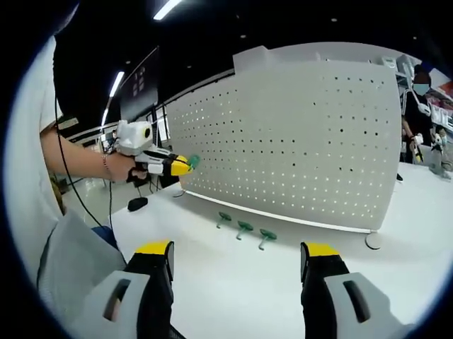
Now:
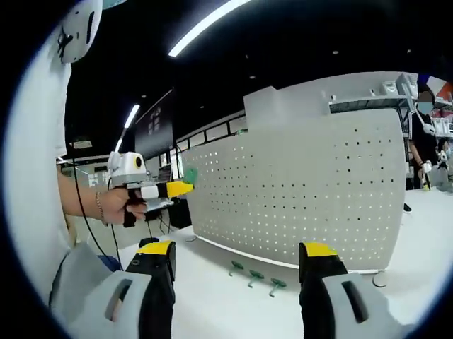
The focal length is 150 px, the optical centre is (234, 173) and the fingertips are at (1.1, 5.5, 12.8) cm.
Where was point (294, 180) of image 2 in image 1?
[284, 136]
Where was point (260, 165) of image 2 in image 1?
[248, 120]
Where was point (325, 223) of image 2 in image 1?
[315, 181]
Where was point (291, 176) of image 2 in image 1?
[279, 131]
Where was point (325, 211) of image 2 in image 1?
[315, 168]
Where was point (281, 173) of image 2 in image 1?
[270, 128]
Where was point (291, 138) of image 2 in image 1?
[280, 86]
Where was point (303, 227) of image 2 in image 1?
[292, 184]
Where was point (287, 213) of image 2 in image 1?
[276, 170]
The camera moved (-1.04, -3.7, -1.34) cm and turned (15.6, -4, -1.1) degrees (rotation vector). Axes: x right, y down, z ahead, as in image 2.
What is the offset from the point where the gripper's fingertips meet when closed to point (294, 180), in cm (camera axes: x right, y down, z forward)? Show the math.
Same point in image 1: (284, 136)
Lens distortion: too large to triangulate
Depth by eye: about 31.7 cm
Right of the camera: about 13.5 cm
Down from the camera: about 1.5 cm
From the fingertips = (right, down, depth) - fingertips = (13.5, 1.5, 31.7) - (1.1, 5.5, 12.8) = (12.4, -4.0, 18.9) cm
Would closing now pinch that exact spot? no
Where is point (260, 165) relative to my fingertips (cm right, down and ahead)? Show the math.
Same point in image 1: (248, 120)
Lens distortion: too large to triangulate
Depth by eye: about 36.9 cm
Right of the camera = (x - centre x) * depth / focal length = (260 - 234) * 36.9 / 150 = 6.4 cm
Down from the camera = (y - centre y) * depth / focal length = (165 - 173) * 36.9 / 150 = -2.0 cm
From the fingertips = (right, down, depth) - fingertips = (6.4, -2.0, 36.9) - (1.1, 5.5, 12.8) = (5.3, -7.5, 24.1) cm
Would closing now pinch that exact spot? no
